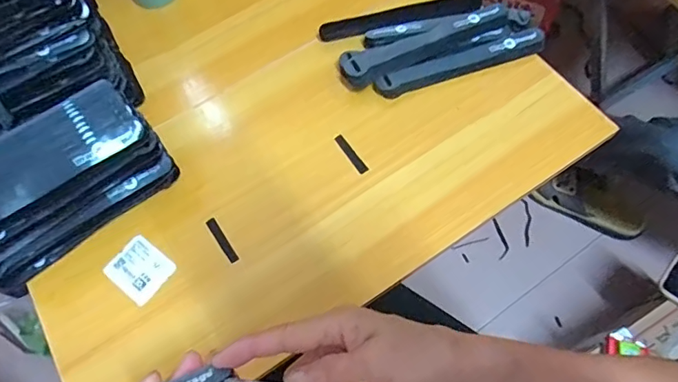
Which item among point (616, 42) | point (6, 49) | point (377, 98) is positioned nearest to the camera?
point (6, 49)

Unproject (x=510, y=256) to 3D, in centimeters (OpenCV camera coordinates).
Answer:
(34.1, 13.0, 95.6)

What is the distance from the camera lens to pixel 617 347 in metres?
0.69

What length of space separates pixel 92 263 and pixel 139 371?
124 mm

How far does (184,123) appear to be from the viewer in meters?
0.55

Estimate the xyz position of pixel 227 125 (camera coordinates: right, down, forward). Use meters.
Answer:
(-0.127, -0.075, 0.549)

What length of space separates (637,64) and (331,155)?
39.72 inches

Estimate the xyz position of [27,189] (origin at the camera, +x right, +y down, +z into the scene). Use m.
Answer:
(-0.274, -0.001, 0.423)

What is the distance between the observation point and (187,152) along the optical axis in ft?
1.75

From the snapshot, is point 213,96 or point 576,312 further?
point 576,312

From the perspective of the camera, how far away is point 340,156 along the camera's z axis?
52.0 centimetres

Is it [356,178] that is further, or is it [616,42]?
[616,42]

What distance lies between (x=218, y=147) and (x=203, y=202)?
0.07m

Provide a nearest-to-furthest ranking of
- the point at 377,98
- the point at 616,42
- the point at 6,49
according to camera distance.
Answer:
1. the point at 6,49
2. the point at 377,98
3. the point at 616,42

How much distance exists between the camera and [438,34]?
54.3 cm

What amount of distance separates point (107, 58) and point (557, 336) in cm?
86.3

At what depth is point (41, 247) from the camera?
18.29 inches

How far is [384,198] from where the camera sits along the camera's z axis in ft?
1.65

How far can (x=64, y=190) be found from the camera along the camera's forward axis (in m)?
0.44

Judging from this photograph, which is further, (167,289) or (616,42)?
(616,42)

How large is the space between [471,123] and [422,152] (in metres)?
0.07

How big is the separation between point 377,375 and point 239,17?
21.12 inches

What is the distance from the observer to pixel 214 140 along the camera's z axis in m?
0.54
